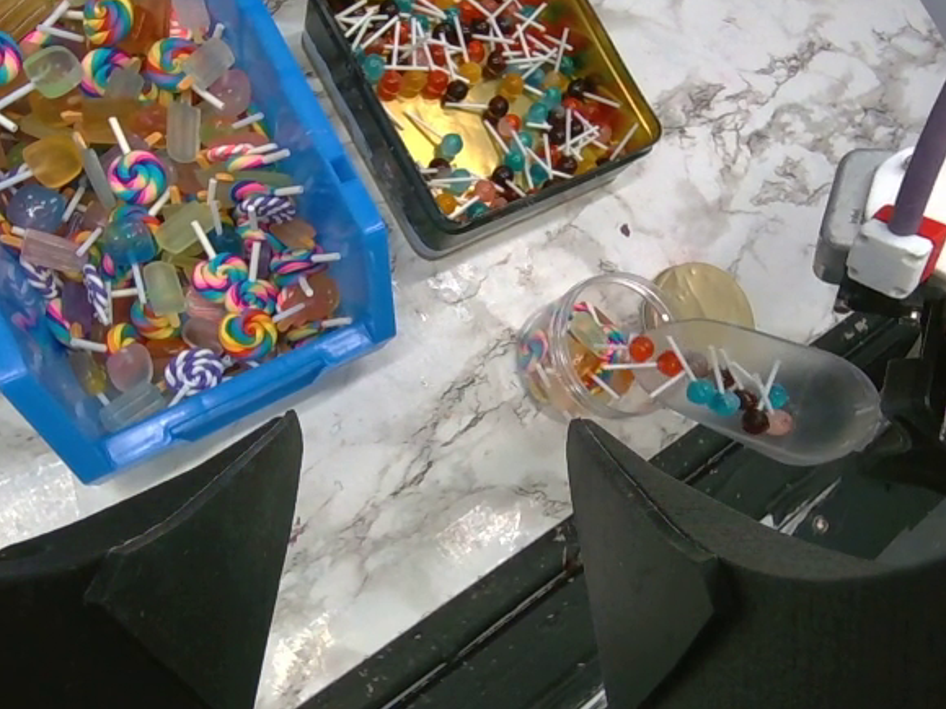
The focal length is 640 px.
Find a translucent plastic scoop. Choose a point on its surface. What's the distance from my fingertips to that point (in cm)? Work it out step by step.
Where the fingertips would meet: at (433, 433), depth ≈ 14.9 cm
Translucent plastic scoop: at (788, 400), depth ≈ 32.1 cm
Ahead = object depth - fingertip depth = 32.1 - 14.9 = 17.2 cm
Right of the fingertips ≈ 17.2 cm
Down from the fingertips ≈ 0.6 cm
Distance = sqrt(ahead^2 + right^2 + down^2) = sqrt(17.2^2 + 17.2^2 + 0.6^2) = 24.3 cm
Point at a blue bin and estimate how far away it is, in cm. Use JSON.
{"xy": [2, 312], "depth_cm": 22.0}
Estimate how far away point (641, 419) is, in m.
0.418
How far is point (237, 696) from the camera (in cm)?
10.7
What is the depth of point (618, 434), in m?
0.411
